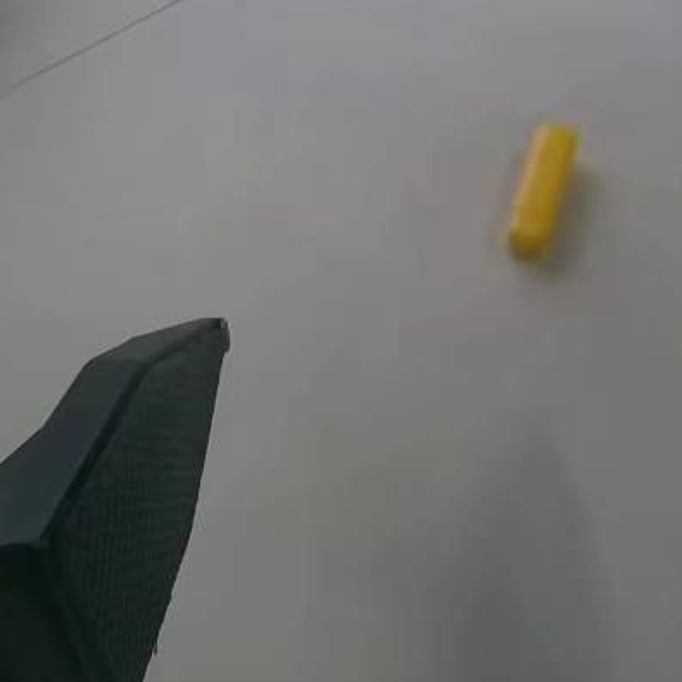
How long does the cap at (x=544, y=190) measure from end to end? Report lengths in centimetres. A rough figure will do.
Maybe 4 centimetres.

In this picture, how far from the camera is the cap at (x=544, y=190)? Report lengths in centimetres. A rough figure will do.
Approximately 16 centimetres.

